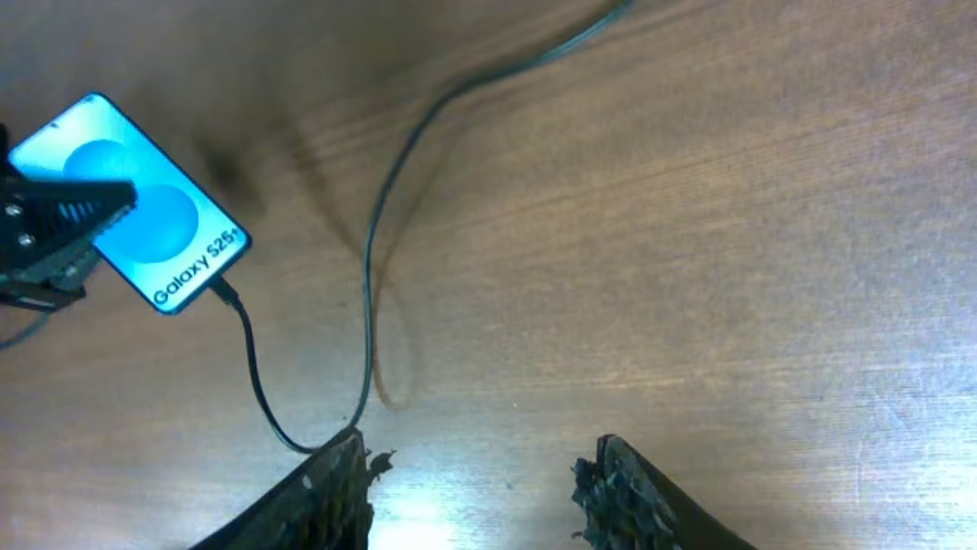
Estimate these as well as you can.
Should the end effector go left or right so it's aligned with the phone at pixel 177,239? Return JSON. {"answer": "left"}
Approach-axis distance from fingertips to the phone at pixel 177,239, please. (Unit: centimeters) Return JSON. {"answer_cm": 23.9}
